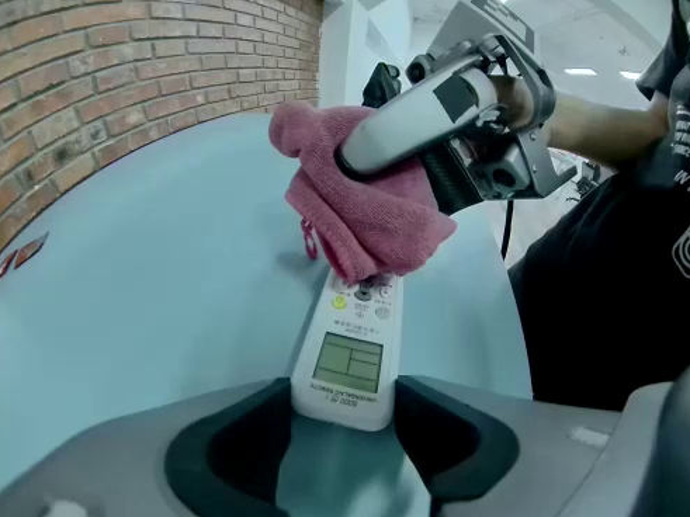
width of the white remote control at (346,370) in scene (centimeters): 5
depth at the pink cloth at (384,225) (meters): 0.10
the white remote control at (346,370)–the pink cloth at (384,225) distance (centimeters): 7
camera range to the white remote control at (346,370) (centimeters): 9
